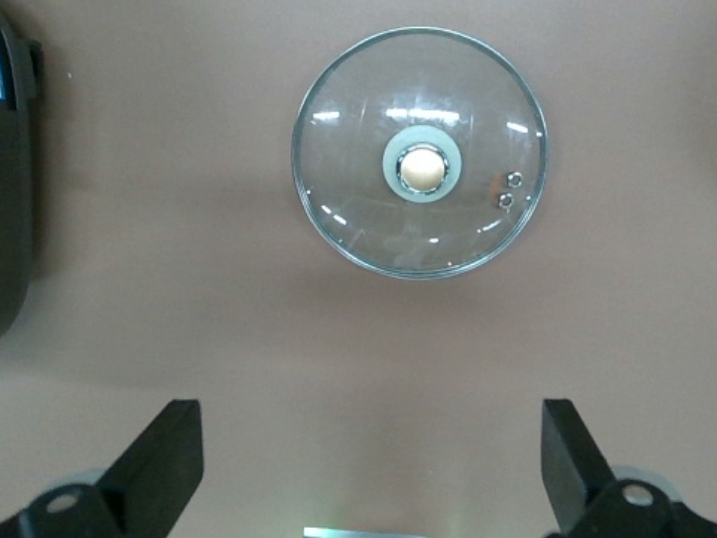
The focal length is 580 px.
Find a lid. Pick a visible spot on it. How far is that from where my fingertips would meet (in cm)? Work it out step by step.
Where the fingertips would meet: at (373, 412), depth ≈ 16.4 cm
Lid: at (421, 151), depth ≈ 48.6 cm
Forward = object depth − fingertip depth = 48.6 − 16.4 = 32.2 cm
Right of the fingertips ≈ 2.0 cm
Down from the fingertips ≈ -9.8 cm
Straight-line distance = √(forward² + right² + down²) = √(32.2² + 2.0² + (-9.8)²) = 33.7 cm
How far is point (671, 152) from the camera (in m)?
0.543
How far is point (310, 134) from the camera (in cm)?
53.9
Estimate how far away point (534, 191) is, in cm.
55.0
